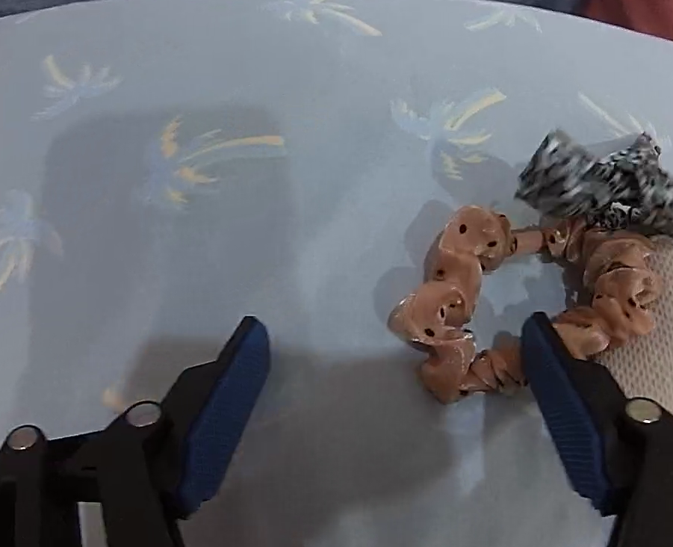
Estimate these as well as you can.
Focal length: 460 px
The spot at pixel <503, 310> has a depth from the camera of 0.136 m.
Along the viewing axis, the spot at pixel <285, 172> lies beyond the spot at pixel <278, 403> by 0.030 m.
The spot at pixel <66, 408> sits 0.118 m from the camera.
